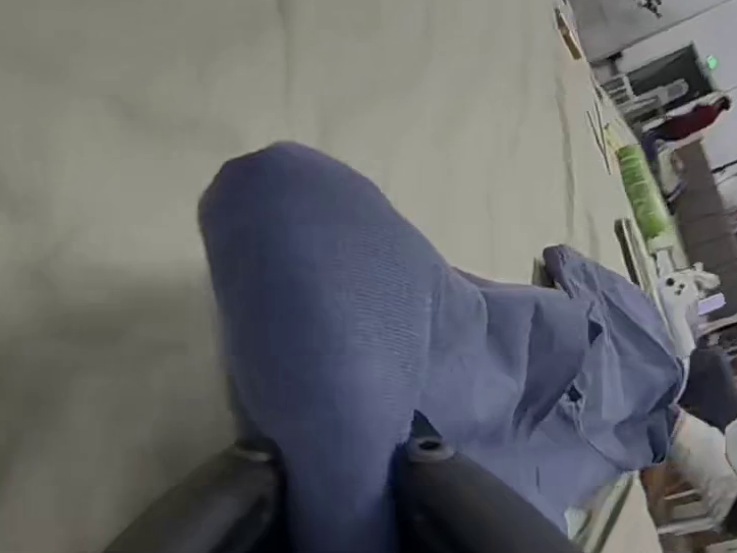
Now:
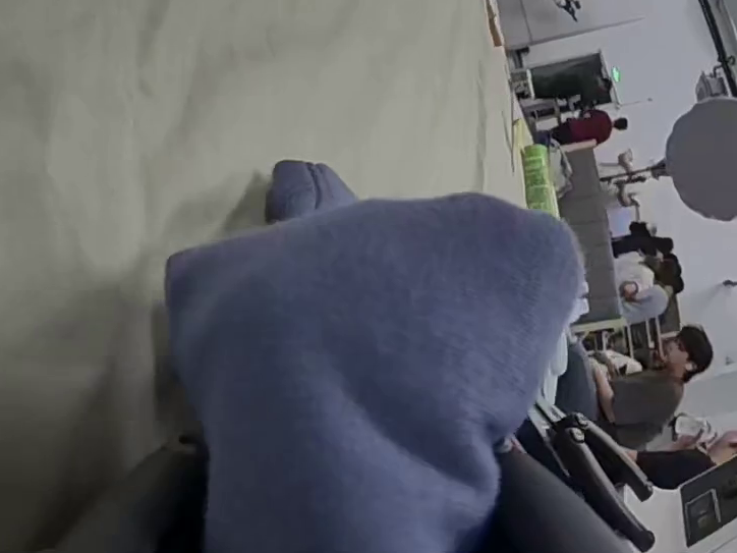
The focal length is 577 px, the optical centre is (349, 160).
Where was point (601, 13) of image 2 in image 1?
[683, 5]
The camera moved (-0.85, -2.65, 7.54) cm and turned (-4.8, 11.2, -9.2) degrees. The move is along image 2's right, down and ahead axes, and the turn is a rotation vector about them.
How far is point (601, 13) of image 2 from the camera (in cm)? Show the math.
In image 1: (683, 5)
Lens distortion: too large to triangulate
Depth by eye ≈ 468.1 cm
